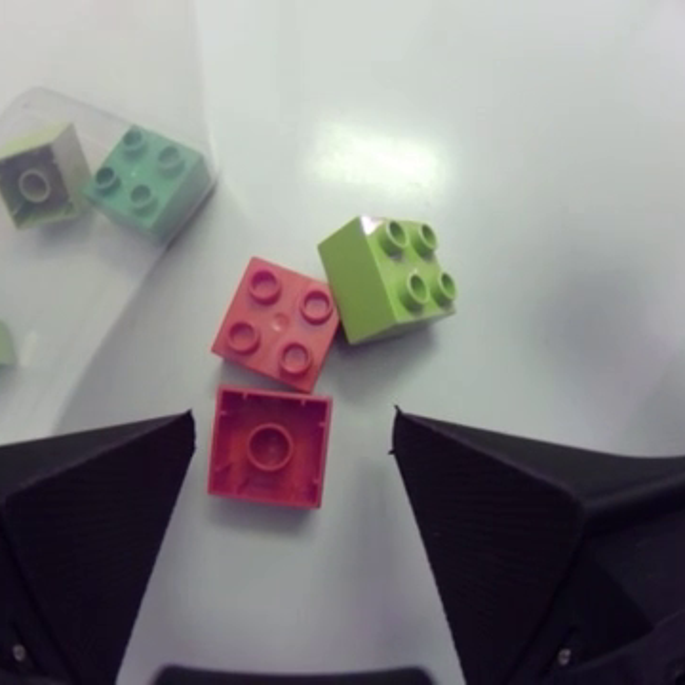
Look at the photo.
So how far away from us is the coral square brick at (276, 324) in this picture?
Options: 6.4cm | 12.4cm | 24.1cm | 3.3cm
12.4cm

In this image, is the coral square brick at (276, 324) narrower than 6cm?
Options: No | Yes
Yes

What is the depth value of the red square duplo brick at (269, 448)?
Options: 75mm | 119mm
119mm

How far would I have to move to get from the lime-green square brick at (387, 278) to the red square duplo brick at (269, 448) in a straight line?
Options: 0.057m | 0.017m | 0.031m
0.057m

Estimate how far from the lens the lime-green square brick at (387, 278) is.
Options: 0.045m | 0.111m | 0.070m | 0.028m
0.111m

